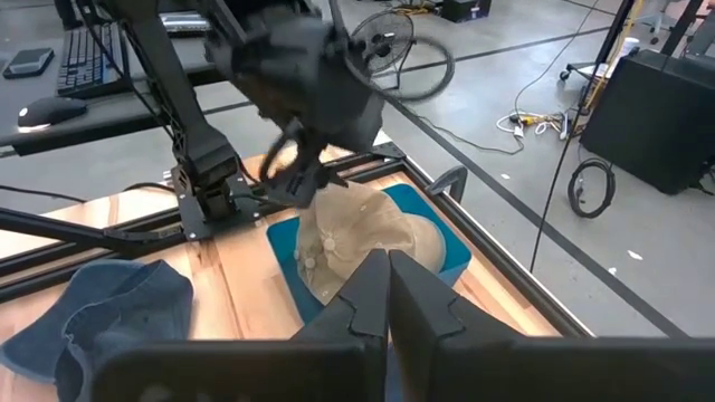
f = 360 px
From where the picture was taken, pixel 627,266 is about 1.7 m away.
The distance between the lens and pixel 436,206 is 0.7 m.
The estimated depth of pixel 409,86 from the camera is 3.1 m.
